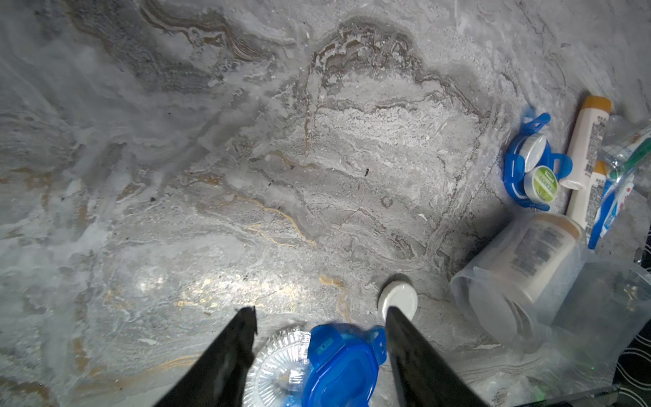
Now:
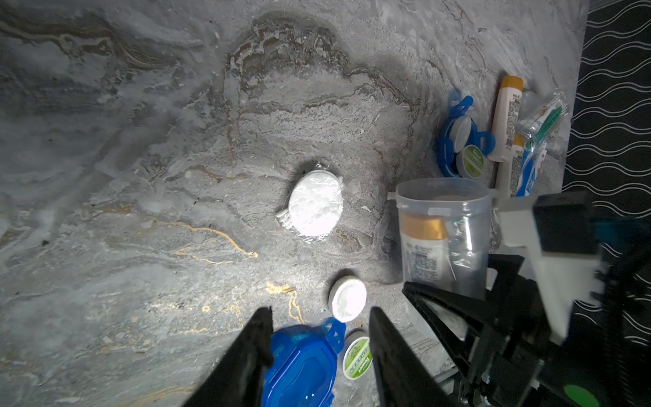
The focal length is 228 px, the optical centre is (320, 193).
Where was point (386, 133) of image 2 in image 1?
[451, 142]
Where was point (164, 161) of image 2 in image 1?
[250, 143]
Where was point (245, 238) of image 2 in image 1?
[307, 225]
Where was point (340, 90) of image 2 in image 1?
[410, 95]
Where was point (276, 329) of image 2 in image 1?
[325, 322]
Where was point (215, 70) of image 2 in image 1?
[302, 66]
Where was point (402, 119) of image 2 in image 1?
[469, 130]
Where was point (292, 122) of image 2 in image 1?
[362, 121]
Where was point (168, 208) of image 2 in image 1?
[247, 186]
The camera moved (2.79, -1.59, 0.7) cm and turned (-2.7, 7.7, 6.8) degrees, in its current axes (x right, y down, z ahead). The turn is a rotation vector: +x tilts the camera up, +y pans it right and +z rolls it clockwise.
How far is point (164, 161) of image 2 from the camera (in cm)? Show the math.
Same point in image 1: (250, 143)
Lens distortion: small
With the camera's turn undone = (250, 143) rotated by (2.7, -7.7, -6.8) degrees = (207, 140)
Disparity in x = 207 - 164 = 43 px
Pixels from centre = 207 - 320 = -113 px
Depth = (focal length × move right - pixels from centre × move ahead) / disparity = (228 × 2.79 - (-113) × 0.7) / 43 = (636.12 - (-79.1)) / 43 = 715.22 / 43 = 16.6 cm
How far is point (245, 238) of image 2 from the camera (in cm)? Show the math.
Same point in image 1: (307, 225)
Lens distortion: small
With the camera's turn undone = (307, 225) rotated by (2.7, -7.7, -6.8) degrees = (279, 218)
Disparity in x = 279 - 245 = 34 px
Pixels from centre = 279 - 320 = -41 px
Depth = (focal length × move right - pixels from centre × move ahead) / disparity = (228 × 2.79 - (-41) × 0.7) / 34 = (636.12 - (-28.7)) / 34 = 664.82 / 34 = 19.6 cm
